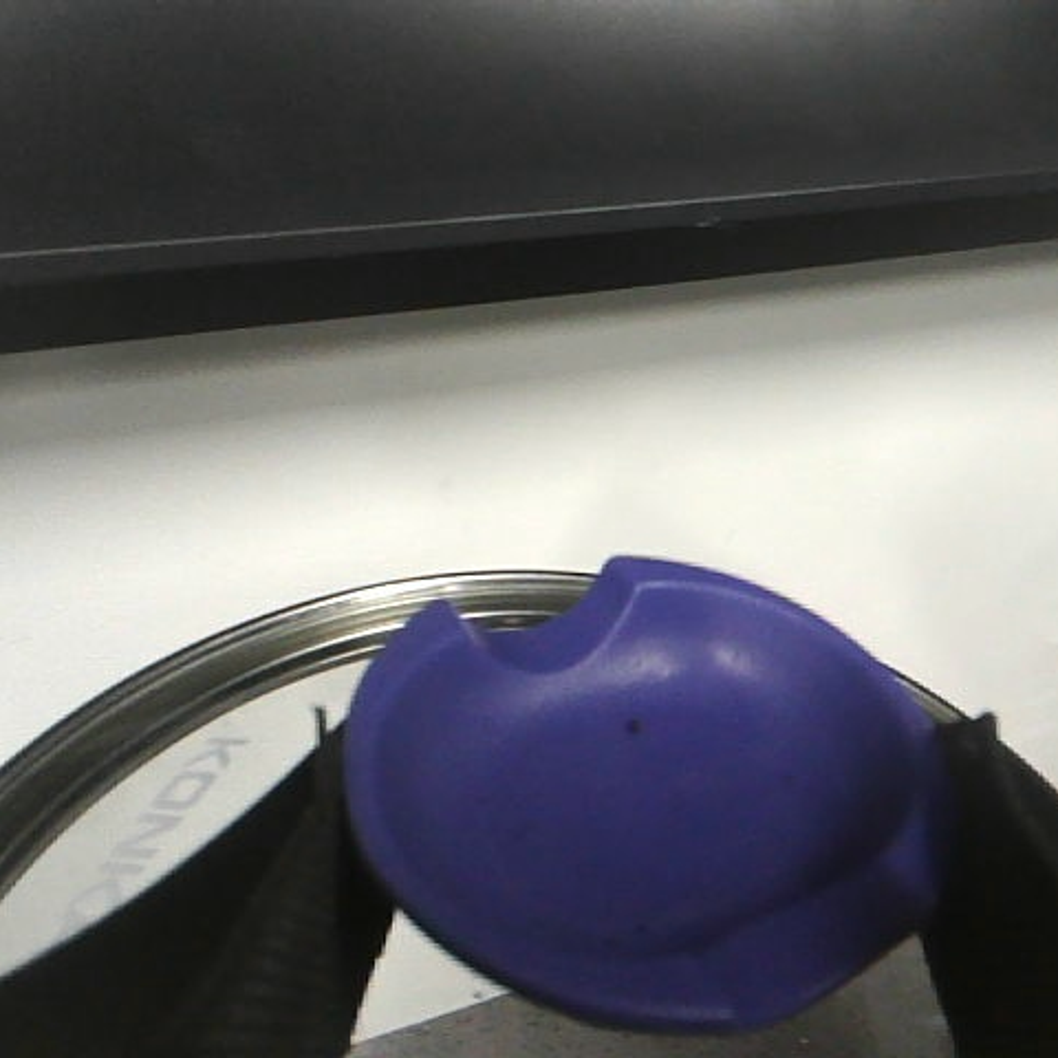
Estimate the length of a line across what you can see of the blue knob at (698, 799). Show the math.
Actual size ≈ 5.7 cm
Edge pixels: (347, 759), (945, 828)
Size in the image = √((945 - 347)² + (828 - 759)²) = 602 px
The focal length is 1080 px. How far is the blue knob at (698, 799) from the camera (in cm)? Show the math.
Distance = focal length × actual size / size in the image = 1080 × 5.7 / 602 = 10.2 cm
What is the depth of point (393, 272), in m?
0.253
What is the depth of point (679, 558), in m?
0.396
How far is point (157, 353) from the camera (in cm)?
30.2
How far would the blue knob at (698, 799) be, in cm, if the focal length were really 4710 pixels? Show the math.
Distance = focal length × actual size / size in the image = 4710 × 5.7 / 602 = 44.6 cm
